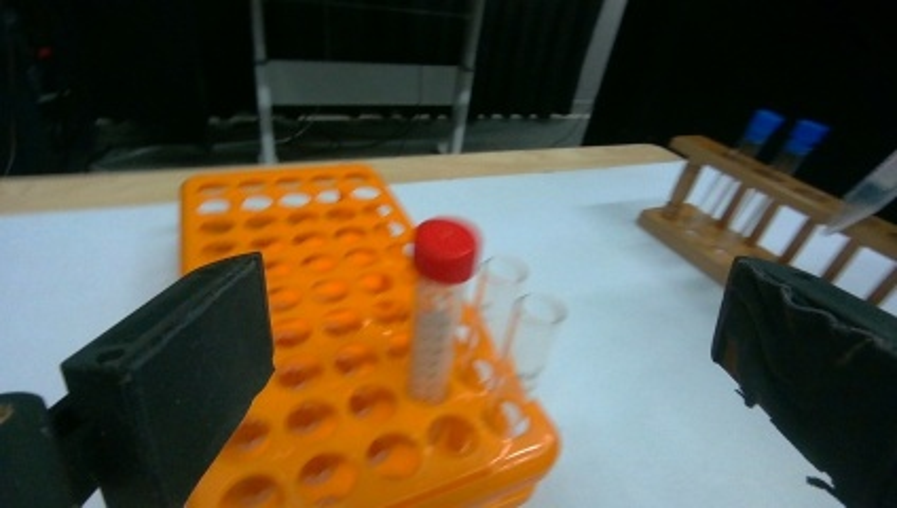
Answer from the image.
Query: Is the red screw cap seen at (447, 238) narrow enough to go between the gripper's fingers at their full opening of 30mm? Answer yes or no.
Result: Yes.
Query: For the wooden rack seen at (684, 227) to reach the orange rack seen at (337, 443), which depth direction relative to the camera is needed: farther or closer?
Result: Closer.
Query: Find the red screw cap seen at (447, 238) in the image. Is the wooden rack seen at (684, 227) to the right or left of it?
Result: Right.
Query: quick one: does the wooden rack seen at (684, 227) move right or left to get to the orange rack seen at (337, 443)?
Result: Left.
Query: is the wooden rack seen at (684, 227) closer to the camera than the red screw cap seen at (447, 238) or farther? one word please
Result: Farther.
